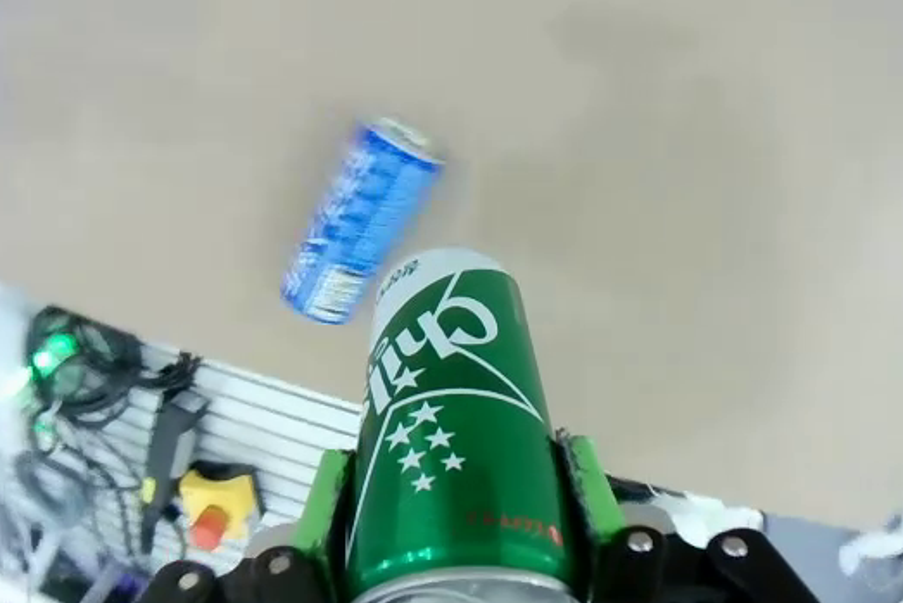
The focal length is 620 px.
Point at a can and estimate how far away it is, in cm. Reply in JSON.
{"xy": [391, 168], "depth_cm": 35.5}
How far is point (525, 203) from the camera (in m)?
0.409
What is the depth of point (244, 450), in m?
0.682
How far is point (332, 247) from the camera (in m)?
0.376
